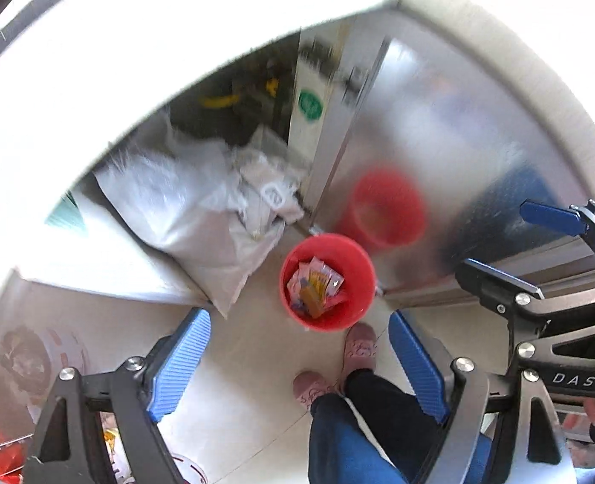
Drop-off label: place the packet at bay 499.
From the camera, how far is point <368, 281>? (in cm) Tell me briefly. About 60.3cm from the camera.
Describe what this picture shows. A black gripper with blue pads is held above a red bucket of small packets on a pale floor, beside a shiny metal panel, a large whitish sack and a person's legs in pink shoes.
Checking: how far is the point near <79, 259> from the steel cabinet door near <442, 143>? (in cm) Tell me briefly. They're about 37.8cm apart.
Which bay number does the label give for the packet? The label says the packet goes to bay 499.
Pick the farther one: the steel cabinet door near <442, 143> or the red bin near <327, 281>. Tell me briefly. The red bin is deeper.
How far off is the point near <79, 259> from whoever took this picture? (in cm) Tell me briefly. Maybe 16.5cm.
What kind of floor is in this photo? A pale tiled floor
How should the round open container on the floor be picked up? Grip it by the rim and keep it upright so the packets inside don't spill out.
